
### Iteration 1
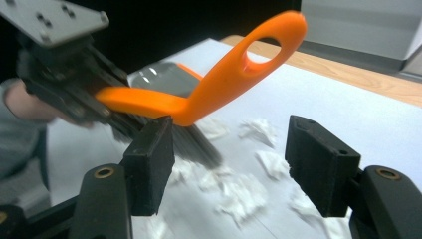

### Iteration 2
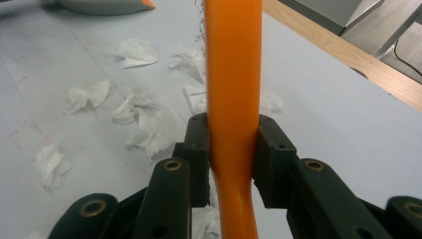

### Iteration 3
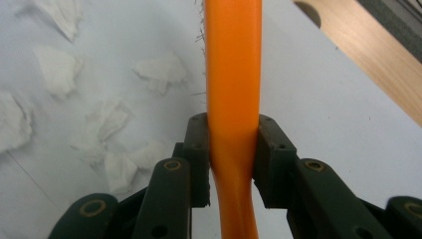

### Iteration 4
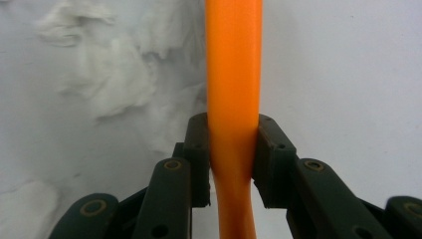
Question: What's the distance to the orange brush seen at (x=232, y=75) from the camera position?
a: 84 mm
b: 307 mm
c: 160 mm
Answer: a

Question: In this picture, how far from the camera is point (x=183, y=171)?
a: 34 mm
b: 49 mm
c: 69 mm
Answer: c

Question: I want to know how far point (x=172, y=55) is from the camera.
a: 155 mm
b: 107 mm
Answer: a

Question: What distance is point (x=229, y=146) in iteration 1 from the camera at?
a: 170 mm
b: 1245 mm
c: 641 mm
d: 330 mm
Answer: d

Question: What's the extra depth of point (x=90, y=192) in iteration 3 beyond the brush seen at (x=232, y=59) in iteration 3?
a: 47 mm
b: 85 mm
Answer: b

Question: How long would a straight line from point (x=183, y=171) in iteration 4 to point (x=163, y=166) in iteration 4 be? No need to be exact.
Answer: 8 mm

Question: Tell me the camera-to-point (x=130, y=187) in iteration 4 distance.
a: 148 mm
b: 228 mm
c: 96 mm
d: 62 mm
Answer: a

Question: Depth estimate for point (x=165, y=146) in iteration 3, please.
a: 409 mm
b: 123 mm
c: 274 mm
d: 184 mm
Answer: d

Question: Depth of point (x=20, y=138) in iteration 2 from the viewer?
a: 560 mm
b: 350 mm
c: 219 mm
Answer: c

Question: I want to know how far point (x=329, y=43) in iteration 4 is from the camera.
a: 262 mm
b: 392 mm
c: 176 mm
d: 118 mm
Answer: c

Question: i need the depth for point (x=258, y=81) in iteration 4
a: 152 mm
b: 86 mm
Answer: b

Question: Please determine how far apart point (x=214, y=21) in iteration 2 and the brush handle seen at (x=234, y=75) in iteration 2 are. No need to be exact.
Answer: 21 mm

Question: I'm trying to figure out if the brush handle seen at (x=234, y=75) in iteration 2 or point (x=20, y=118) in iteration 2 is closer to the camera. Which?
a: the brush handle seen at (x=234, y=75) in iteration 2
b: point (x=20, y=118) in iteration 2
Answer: a

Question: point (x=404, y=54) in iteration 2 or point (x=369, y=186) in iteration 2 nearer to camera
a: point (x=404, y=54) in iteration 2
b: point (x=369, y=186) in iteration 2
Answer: b

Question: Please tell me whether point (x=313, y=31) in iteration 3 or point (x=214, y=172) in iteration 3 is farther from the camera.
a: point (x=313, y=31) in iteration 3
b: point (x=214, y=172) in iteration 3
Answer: a

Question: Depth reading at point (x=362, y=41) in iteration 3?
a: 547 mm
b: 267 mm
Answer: b

